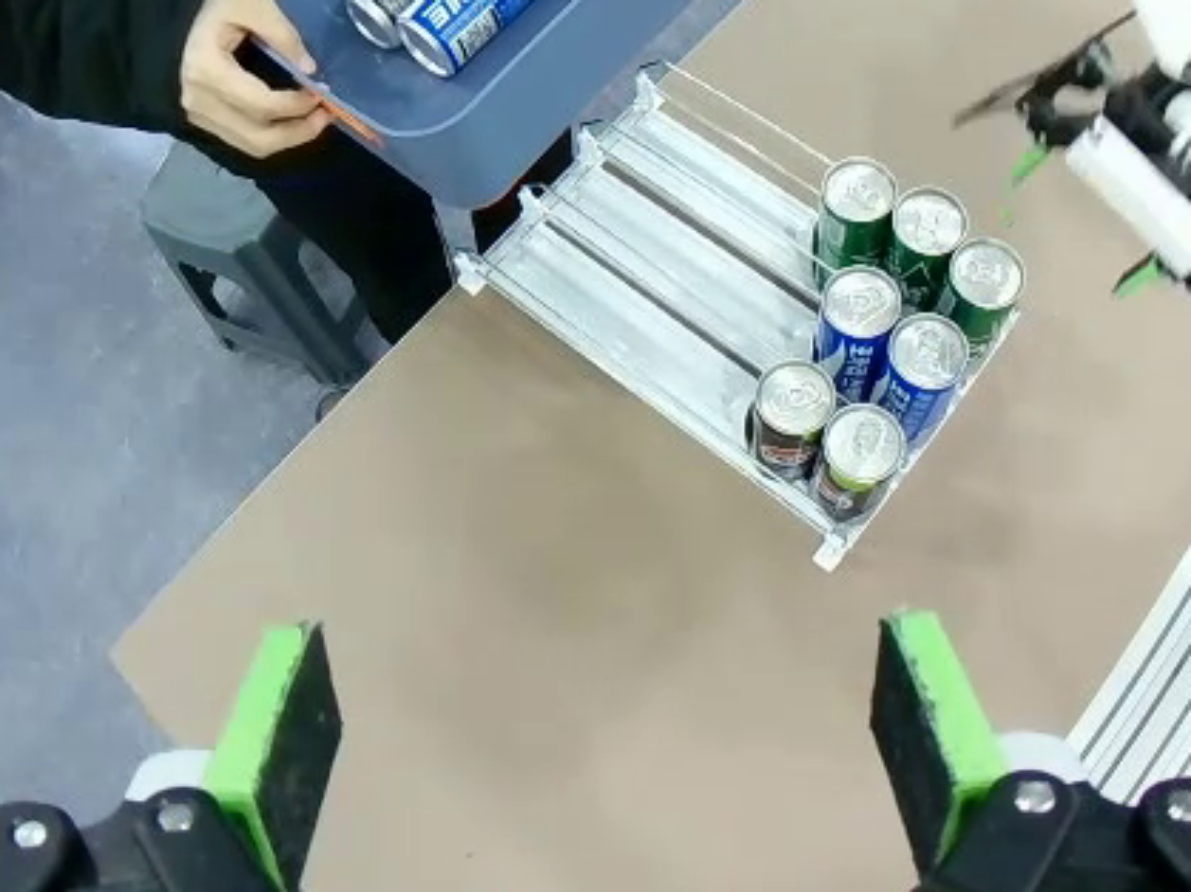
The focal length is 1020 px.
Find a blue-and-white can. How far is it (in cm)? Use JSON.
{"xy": [859, 319], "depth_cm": 63.8}
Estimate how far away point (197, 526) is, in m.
1.712
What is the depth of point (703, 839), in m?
0.644
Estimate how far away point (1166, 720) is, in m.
0.744
